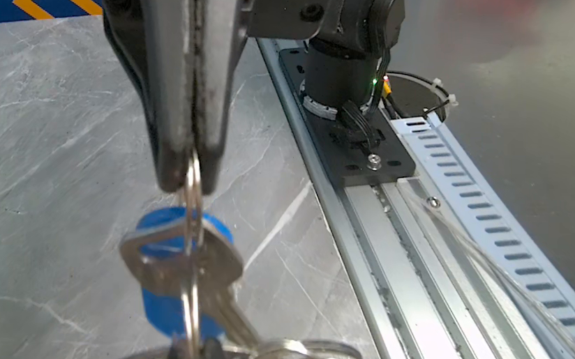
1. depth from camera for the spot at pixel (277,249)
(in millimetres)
The depth is 345 millimetres.
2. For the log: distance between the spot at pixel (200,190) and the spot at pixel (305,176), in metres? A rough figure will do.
Around 0.32 metres, point to point.
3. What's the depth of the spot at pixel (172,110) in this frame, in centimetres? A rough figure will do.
About 8 centimetres.
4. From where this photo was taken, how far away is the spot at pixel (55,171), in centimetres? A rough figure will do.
It's 38 centimetres away.
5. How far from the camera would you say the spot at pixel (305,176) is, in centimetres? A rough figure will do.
Estimated at 40 centimetres.
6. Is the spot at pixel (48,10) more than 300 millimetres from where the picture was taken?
Yes
